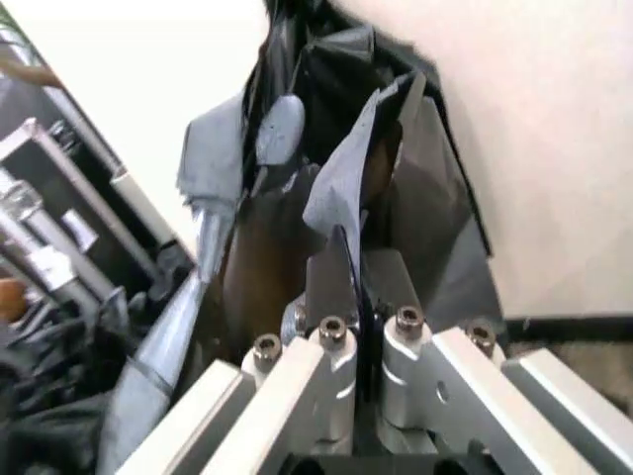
Relative to the camera, the spot at pixel x=463, y=80 sits at a depth of 41.3 cm.
The real-world distance between the spot at pixel x=135, y=60 and the spot at pixel x=463, y=80 is approximately 56.3 cm.
In this image, the depth of the spot at pixel x=135, y=60 is roughly 59.5 cm.
